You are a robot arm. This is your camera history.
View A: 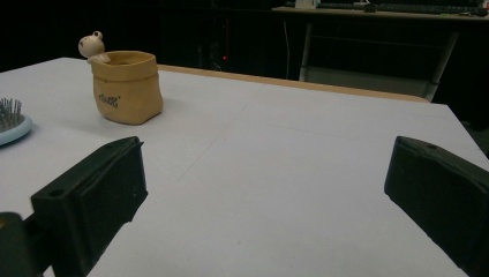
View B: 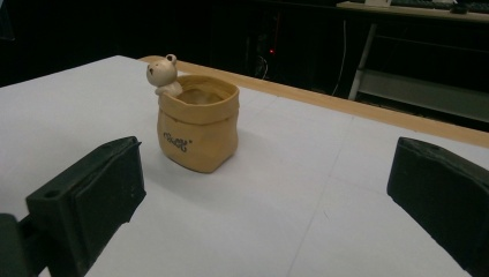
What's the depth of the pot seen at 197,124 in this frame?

Approx. 22 cm.

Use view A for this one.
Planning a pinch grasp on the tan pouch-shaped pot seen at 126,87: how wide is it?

Approx. 8 cm.

